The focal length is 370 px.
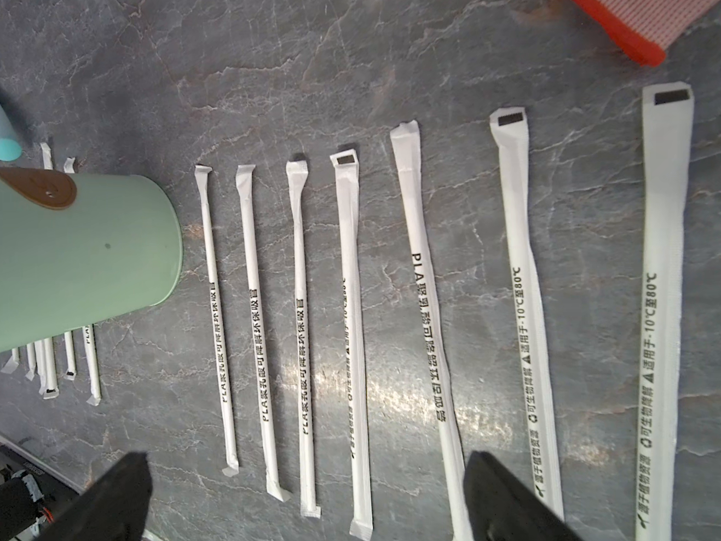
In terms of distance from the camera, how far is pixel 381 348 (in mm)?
228

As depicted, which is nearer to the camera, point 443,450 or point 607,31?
point 607,31

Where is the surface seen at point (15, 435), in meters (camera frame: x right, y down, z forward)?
(-0.477, 0.213, 0.440)

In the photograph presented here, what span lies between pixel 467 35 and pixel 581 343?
147mm

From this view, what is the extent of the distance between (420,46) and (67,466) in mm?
545

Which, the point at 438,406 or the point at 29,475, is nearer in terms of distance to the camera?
the point at 438,406

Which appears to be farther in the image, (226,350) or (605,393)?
(226,350)

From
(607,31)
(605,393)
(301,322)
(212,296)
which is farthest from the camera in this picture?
(212,296)

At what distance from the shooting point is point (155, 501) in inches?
13.36

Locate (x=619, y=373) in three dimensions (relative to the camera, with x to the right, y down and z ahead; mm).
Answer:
(115, 44, 190)

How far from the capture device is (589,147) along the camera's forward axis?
7.07 inches

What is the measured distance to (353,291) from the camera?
0.225 metres

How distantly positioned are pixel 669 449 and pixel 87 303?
0.315 metres

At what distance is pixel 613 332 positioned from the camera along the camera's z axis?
18.8cm

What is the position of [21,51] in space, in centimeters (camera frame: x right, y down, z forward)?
(-33.6, -20.2, 31.3)

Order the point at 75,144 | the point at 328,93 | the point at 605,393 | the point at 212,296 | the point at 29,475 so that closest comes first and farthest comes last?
the point at 605,393
the point at 328,93
the point at 212,296
the point at 75,144
the point at 29,475

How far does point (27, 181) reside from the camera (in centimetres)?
19.0

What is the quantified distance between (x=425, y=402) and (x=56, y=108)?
1.301ft

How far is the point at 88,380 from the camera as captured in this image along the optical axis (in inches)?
13.82

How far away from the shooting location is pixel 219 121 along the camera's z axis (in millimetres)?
245

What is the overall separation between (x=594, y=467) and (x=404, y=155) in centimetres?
17.1

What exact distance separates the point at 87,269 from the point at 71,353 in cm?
21.7

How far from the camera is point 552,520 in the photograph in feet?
0.254
